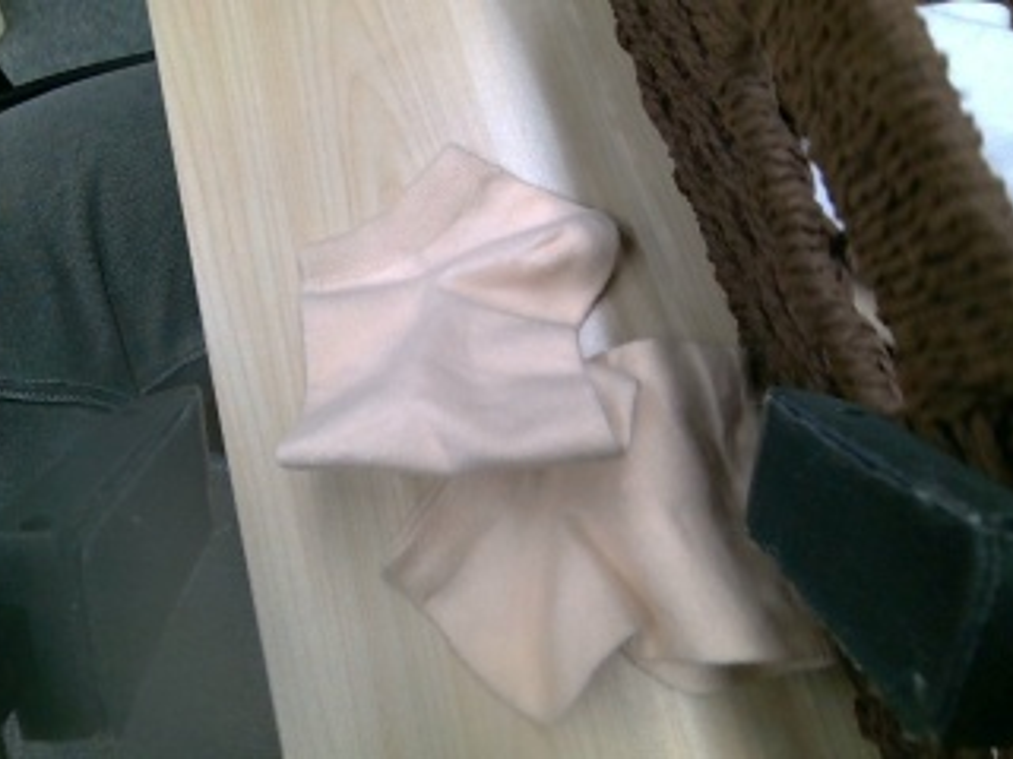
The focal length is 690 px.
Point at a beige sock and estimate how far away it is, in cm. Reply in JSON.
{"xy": [454, 292], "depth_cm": 21.2}
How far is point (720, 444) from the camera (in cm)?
17.5
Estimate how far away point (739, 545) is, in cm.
16.6
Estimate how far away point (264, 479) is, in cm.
20.9
